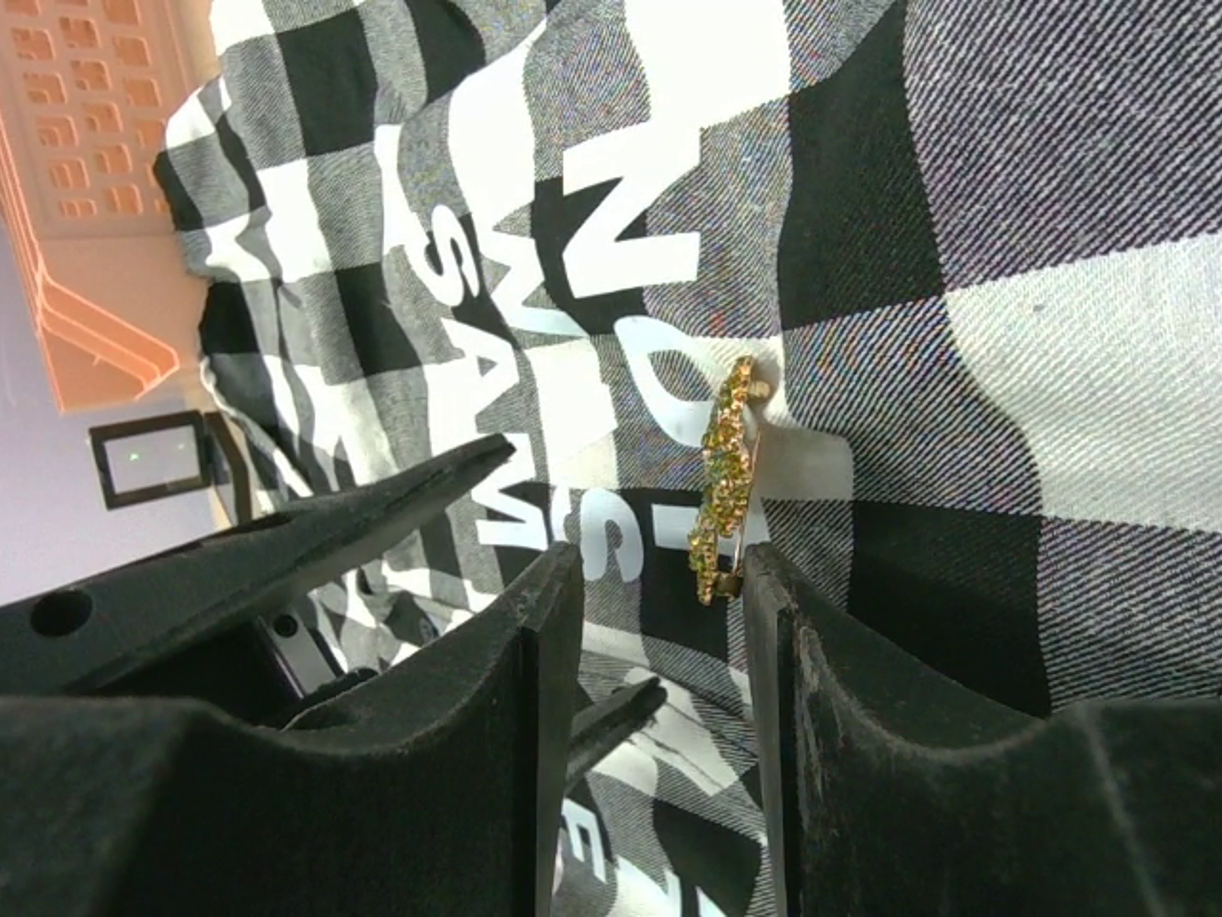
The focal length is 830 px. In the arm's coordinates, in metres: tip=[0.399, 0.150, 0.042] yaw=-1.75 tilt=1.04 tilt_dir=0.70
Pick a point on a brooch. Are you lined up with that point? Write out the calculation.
Brooch: at (724, 480)
Going straight down, the gripper lands at: (718, 539)
Gap right in the picture ~ -0.002 m
Gap up in the picture ~ 0.011 m
Picture right, in the arm's axes = (cos(yaw), sin(yaw)) = (cos(-1.75), sin(-1.75)) = (-0.178, -0.984)
Picture up, in the arm's axes = (-sin(yaw), cos(yaw)) = (0.984, -0.178)
Move = gap right * picture right + gap up * picture up = -0.002 * (-0.178, -0.984) + 0.011 * (0.984, -0.178) = (0.011, 0.000) m
Target = tip + move = (0.399, 0.150) + (0.011, 0.000) = (0.410, 0.150) m
Length of the move = sqrt(0.011**2 + 0.000**2) = 0.011 m
Lined up (within 0.02 m)? 0.011 < 0.02, so yes
